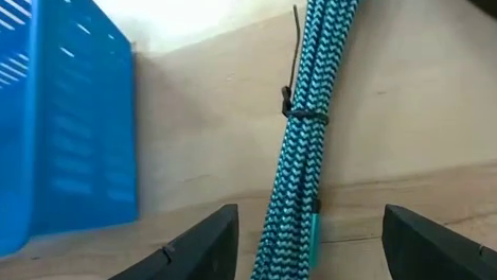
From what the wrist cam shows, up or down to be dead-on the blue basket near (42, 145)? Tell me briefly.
Up in the wrist-cam view.
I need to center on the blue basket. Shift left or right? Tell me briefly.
Should be left.
